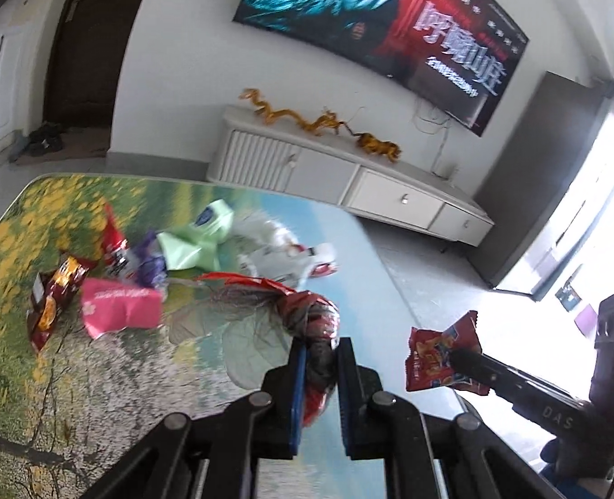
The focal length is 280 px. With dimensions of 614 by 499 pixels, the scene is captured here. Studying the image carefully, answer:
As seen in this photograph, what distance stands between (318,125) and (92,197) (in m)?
1.110

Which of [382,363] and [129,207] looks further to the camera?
[129,207]

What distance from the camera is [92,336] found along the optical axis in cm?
16.5

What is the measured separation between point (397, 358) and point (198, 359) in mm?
203

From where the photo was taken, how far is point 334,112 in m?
1.205

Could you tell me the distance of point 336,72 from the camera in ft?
3.768

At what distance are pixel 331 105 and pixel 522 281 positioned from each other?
6.224ft

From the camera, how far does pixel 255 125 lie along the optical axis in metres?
1.014

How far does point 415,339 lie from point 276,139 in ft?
3.313

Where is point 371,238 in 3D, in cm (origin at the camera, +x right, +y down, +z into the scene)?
(35.4, -6.2, 150.0)

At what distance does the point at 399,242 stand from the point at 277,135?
96.5 cm

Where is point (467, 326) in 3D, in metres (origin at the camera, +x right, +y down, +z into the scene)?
(0.118, 0.055, 0.176)

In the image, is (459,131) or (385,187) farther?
(459,131)

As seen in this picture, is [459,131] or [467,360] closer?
[467,360]

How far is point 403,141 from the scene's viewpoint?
1479mm

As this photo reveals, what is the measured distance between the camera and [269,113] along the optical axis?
3.609ft

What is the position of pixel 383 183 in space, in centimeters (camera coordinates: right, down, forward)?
(37.4, -32.8, 130.9)

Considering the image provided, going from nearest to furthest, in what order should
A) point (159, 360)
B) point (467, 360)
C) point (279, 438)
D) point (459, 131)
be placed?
point (279, 438) < point (467, 360) < point (159, 360) < point (459, 131)

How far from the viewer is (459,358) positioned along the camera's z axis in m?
0.164

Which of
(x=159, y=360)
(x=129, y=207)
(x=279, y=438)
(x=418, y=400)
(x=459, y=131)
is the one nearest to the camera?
(x=279, y=438)

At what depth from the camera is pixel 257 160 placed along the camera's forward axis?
3.602 ft

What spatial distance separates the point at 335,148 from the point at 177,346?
110.2 cm

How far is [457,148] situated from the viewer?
1.568 m
